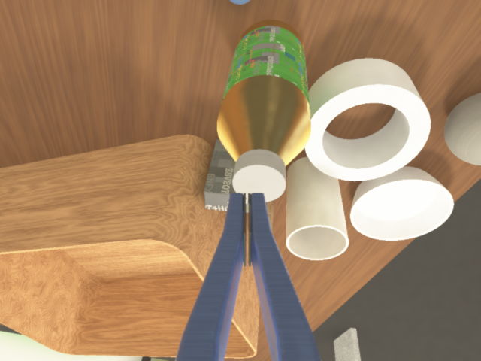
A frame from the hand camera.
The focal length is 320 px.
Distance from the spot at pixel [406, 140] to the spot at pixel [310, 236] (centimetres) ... 14.5
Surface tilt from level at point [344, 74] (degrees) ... 90
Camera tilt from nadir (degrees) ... 45
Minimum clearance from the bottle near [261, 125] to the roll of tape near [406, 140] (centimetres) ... 2.0
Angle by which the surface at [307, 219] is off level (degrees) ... 90
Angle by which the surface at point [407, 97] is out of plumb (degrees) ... 90
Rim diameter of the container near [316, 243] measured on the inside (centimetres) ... 5.8
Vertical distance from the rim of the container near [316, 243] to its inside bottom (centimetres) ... 9.8
